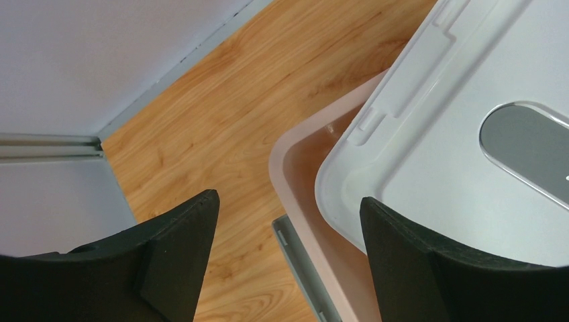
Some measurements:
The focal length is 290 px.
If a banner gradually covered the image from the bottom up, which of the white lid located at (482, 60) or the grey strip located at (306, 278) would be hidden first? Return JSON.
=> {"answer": "the grey strip"}
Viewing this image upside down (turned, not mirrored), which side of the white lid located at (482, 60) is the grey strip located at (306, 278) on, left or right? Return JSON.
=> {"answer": "right"}
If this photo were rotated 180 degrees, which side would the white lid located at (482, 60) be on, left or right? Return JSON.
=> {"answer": "left"}
